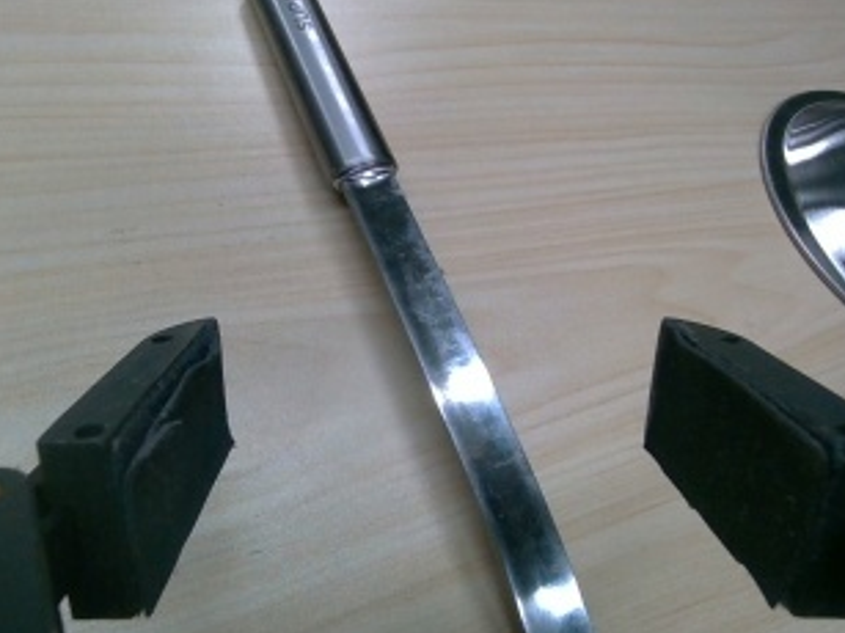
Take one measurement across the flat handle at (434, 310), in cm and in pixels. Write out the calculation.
Physical size ≈ 1.7 cm
Endpoints: (402, 325), (455, 302)
Apparent size = √((455 − 402)² + (325 − 302)²) = 58 px
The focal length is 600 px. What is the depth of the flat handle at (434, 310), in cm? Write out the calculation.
Distance from the camera = focal length × physical size / apparent size = 600 × 1.7 / 58 = 17.6 cm
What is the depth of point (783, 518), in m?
0.071
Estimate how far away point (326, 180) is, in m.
0.187
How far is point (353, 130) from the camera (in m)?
0.183
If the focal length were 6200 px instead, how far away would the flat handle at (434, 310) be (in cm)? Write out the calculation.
Distance from the camera = focal length × physical size / apparent size = 6200 × 1.7 / 58 = 181.7 cm
